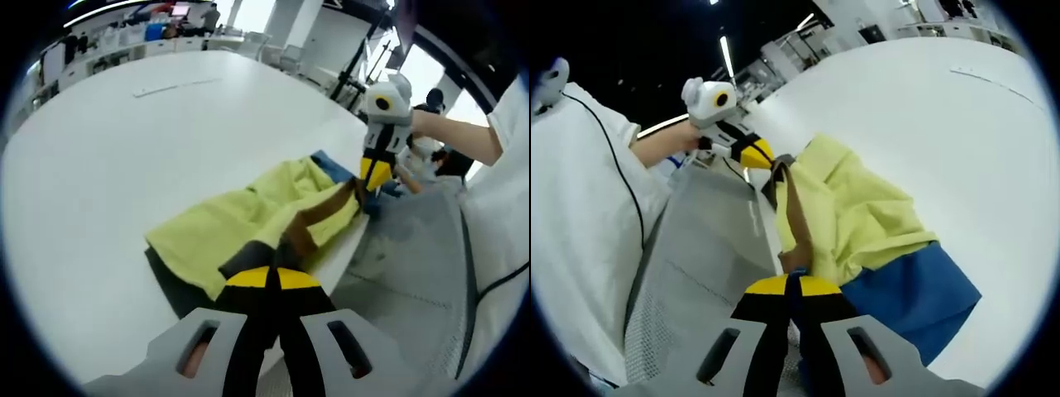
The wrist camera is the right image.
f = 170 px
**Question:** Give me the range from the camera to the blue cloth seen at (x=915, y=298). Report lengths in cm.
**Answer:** 9 cm

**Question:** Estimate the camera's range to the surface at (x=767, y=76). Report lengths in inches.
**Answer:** 184 in

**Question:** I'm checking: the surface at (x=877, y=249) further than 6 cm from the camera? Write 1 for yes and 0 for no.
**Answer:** 1

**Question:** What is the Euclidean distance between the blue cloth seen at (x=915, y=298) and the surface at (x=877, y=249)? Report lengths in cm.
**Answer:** 5 cm

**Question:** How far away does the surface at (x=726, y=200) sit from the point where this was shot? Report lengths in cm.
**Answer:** 35 cm

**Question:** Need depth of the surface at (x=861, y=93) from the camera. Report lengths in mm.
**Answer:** 376 mm

